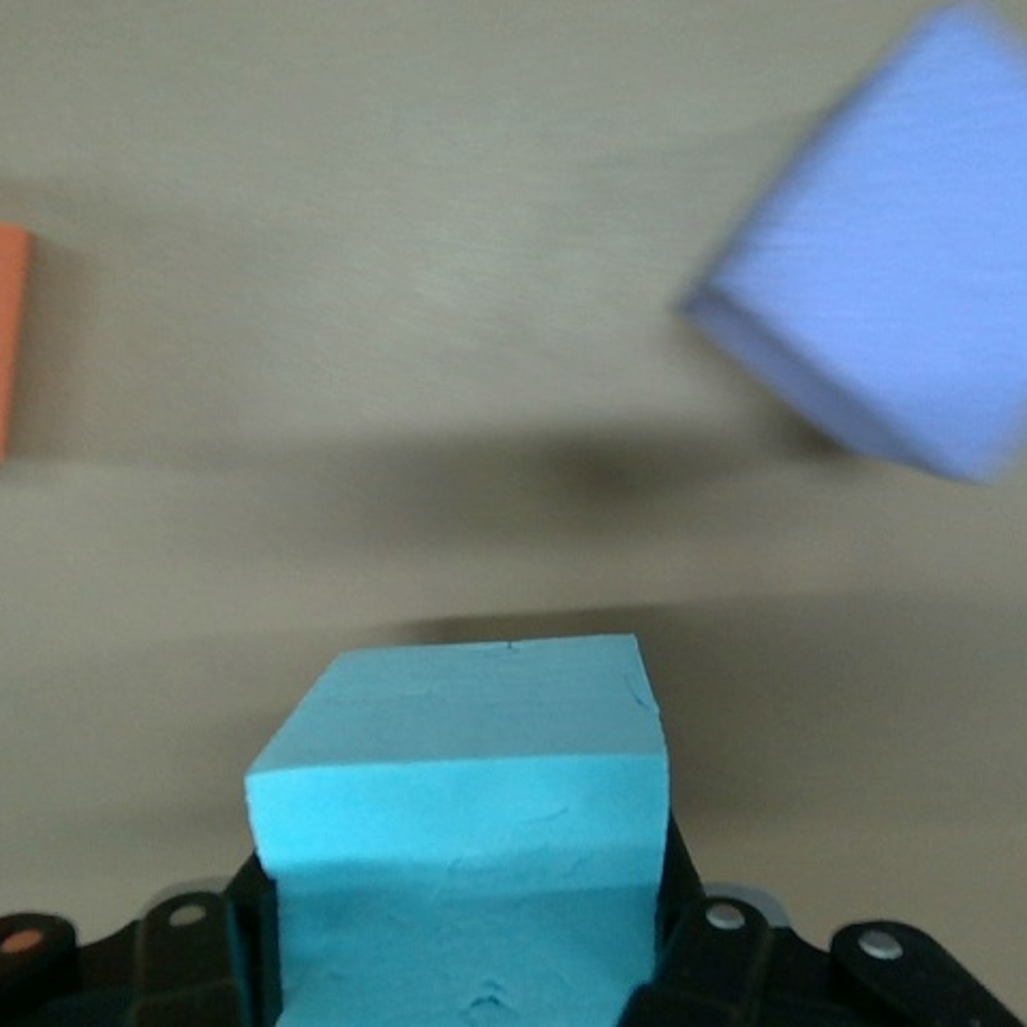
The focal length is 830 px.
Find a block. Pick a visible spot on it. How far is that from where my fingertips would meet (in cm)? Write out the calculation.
Where the fingertips would meet: pixel (481, 836), depth ≈ 16.4 cm
Block: pixel (456, 803), depth ≈ 11.7 cm
Ahead = object depth − fingertip depth = 11.7 − 16.4 = -4.7 cm
Right of the fingertips ≈ 0.0 cm
Down from the fingertips ≈ -2.3 cm
Total distance = √(ahead² + right² + down²) = √((-4.7)² + 0.0² + (-2.3)²) = 5.2 cm
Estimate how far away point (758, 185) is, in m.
0.197
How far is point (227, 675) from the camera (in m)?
0.222
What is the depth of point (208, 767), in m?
0.227
